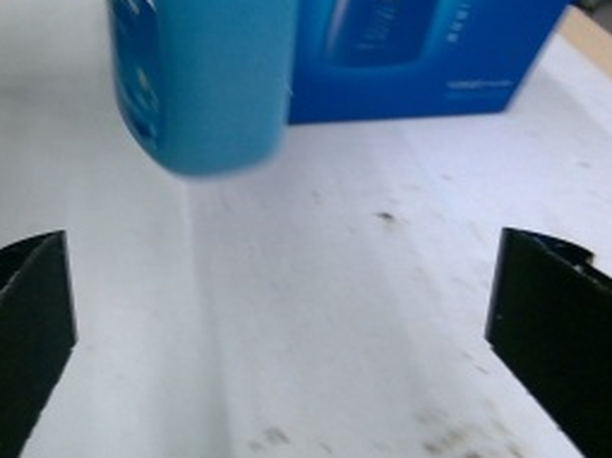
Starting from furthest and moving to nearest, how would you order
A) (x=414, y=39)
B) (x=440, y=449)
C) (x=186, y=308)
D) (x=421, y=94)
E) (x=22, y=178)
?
(x=421, y=94) → (x=414, y=39) → (x=22, y=178) → (x=186, y=308) → (x=440, y=449)

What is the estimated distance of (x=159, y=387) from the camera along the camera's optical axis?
0.222 metres

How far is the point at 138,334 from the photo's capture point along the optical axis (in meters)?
0.236

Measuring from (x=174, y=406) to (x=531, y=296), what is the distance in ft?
0.548

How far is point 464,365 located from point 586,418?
181mm

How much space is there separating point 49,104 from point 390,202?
0.234 metres

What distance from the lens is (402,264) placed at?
292 mm

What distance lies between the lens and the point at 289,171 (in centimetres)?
32.7

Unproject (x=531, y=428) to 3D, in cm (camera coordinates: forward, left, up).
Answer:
(24.4, -9.6, -8.6)

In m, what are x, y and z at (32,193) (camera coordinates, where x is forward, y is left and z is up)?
(0.280, 0.157, 0.021)

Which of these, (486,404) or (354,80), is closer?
(486,404)

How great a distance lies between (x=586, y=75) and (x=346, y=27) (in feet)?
0.830

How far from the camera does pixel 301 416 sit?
0.743 ft

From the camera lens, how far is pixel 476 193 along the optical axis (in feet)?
1.119

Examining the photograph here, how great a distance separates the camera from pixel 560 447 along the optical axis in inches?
9.45

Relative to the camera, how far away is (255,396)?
0.748 ft

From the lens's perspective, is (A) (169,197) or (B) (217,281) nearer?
(B) (217,281)

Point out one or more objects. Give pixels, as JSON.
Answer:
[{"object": "bottle", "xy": [202, 46]}]
